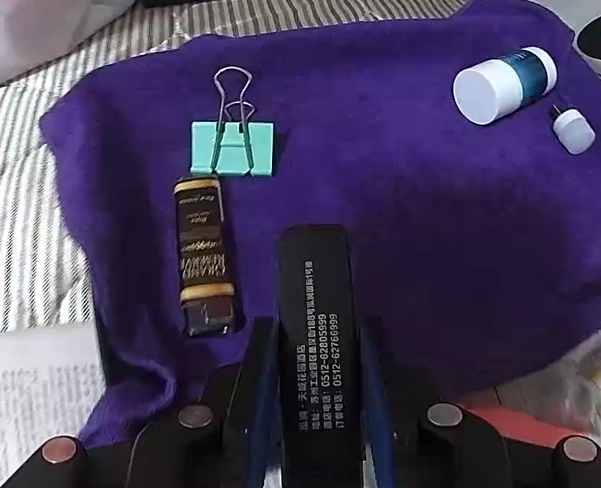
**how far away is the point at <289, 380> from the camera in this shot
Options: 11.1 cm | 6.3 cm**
11.1 cm

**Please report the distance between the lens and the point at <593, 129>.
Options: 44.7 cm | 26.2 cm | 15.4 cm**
26.2 cm

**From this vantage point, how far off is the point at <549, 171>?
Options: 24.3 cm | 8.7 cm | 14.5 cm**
24.3 cm

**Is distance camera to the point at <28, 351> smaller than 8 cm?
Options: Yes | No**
No

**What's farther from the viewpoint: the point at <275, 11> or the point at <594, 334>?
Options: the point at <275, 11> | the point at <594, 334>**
the point at <275, 11>

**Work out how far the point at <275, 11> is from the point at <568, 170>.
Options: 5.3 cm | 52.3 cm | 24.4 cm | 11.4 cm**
24.4 cm

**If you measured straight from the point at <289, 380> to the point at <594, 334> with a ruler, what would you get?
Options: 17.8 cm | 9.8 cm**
17.8 cm

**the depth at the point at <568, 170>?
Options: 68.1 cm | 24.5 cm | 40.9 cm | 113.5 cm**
24.5 cm

